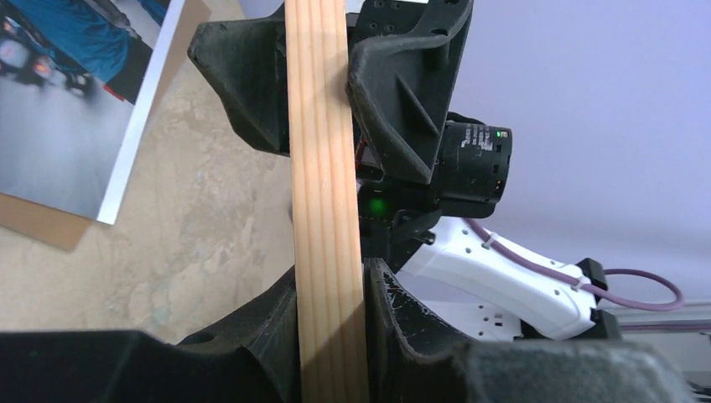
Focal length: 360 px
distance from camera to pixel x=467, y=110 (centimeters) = 59.0
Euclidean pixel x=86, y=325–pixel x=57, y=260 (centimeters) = 6.6
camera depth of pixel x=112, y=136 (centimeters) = 38.7
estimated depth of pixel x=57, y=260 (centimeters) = 32.8
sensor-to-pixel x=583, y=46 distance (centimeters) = 49.9
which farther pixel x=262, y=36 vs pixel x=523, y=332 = pixel x=523, y=332
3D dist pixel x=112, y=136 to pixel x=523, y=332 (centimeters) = 49.9
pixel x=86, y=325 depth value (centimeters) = 33.8
